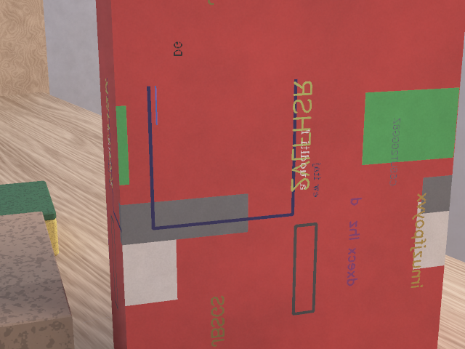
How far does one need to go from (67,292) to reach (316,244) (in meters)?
0.20

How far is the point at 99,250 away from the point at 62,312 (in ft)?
0.67

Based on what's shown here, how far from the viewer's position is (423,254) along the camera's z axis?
38.9cm

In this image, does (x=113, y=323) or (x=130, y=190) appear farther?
(x=113, y=323)

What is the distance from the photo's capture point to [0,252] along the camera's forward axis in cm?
43.1

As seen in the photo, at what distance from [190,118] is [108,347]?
16.2cm

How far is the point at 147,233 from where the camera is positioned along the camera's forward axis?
1.121 feet

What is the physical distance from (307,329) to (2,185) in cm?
32.8

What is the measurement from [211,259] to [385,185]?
0.10 metres

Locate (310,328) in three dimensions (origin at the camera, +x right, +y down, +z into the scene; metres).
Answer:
(0.041, 0.080, 0.381)

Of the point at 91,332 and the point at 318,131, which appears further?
the point at 91,332

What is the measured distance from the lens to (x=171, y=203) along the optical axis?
34.1 centimetres

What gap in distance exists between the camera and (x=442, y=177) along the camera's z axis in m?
0.38

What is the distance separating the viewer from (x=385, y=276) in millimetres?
386

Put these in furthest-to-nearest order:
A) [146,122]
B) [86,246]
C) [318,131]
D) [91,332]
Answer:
[86,246], [91,332], [318,131], [146,122]

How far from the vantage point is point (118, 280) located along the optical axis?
1.213 feet

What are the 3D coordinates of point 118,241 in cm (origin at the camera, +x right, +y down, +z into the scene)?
(-5.5, 3.2, 35.2)

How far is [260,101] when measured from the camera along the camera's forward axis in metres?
0.34

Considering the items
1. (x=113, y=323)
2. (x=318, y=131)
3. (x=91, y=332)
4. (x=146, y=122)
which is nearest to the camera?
(x=146, y=122)

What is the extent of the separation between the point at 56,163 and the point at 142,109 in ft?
1.65

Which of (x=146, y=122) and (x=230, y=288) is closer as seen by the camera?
(x=146, y=122)

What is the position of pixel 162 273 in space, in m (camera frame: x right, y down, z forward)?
(-0.033, 0.047, 0.349)

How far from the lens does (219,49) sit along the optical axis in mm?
327
